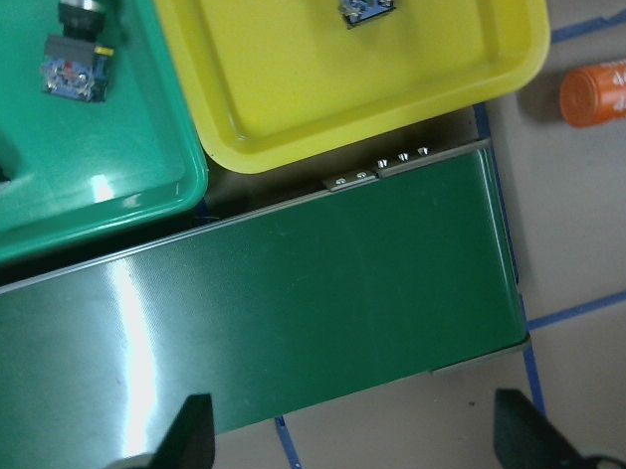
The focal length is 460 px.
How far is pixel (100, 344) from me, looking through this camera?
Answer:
Approximately 32.4cm.
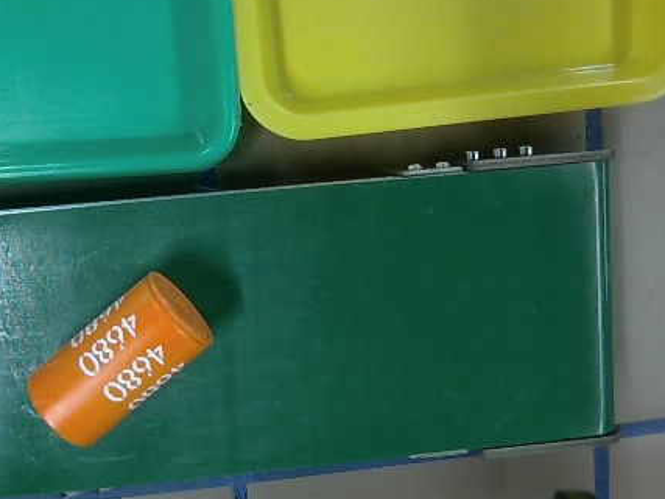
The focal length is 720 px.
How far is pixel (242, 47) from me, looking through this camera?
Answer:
Approximately 38.9cm.
